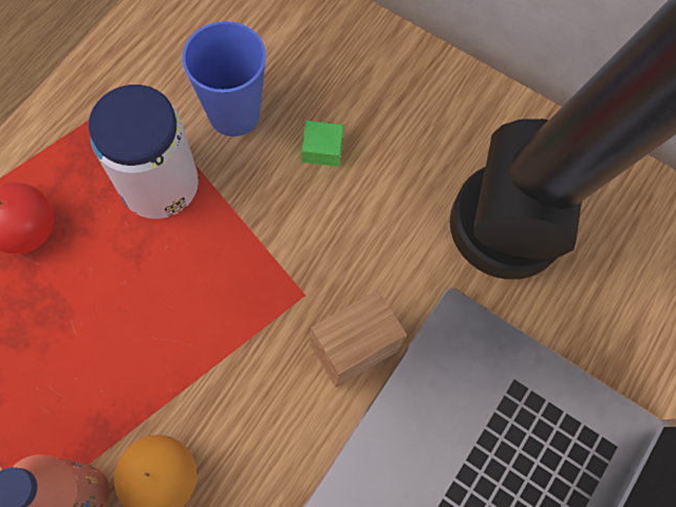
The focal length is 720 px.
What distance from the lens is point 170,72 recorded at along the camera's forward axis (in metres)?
0.816

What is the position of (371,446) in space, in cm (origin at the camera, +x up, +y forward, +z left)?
(-18.0, 67.4, -3.1)

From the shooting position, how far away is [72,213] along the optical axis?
2.464 ft

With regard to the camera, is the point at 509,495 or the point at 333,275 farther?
the point at 333,275

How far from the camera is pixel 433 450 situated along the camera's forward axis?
0.676m

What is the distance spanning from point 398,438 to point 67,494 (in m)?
0.297

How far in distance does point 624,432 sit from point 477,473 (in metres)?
0.147

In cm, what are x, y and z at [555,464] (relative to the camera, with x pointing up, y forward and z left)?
(-19.6, 67.6, -20.1)

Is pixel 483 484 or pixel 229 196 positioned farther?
pixel 229 196

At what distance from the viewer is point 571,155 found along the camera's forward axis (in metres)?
0.558

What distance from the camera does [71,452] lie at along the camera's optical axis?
67.0 centimetres

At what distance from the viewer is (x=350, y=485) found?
2.171 ft

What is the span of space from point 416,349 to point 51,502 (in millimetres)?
354

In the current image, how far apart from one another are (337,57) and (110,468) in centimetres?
50.6

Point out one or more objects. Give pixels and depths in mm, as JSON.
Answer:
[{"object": "cup", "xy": [225, 68], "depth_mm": 769}, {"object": "block", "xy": [356, 338], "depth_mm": 644}, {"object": "jar", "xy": [144, 150], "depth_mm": 630}]

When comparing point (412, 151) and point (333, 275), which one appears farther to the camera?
point (412, 151)

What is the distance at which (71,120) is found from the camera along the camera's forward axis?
0.789 meters

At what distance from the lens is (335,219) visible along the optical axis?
763mm
